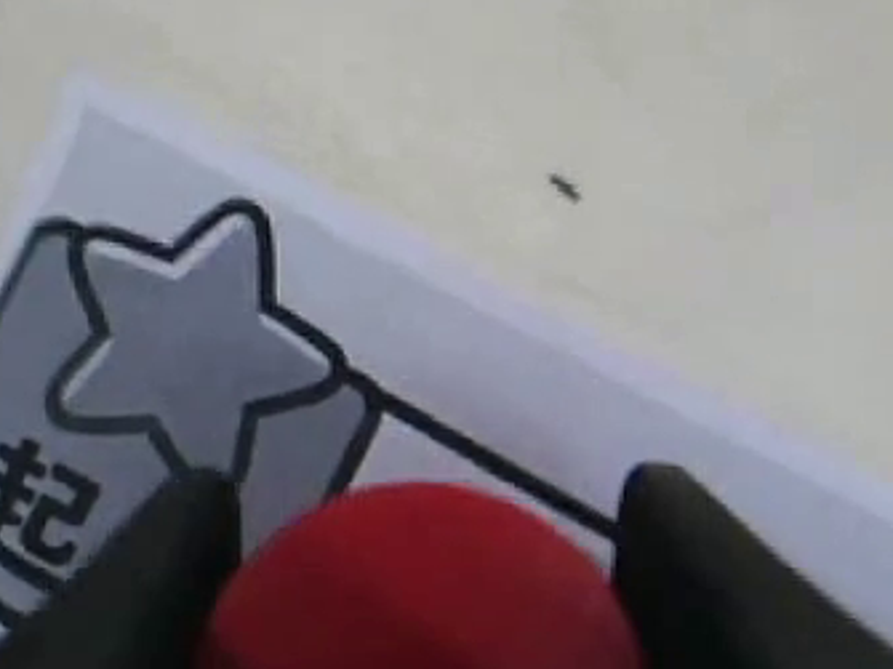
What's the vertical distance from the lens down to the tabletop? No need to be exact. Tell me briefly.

The lens's height over the tabletop is 0.17 metres.

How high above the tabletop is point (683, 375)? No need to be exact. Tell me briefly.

Relative to the tabletop, the height of point (683, 375) is 0.00 metres.

